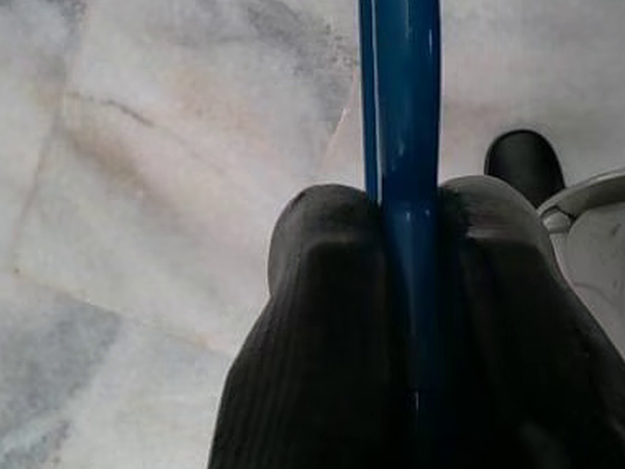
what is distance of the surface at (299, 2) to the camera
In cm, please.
60.7
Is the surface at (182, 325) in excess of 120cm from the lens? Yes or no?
No.
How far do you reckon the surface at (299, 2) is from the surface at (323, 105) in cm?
9.9
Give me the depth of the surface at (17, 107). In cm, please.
68.8
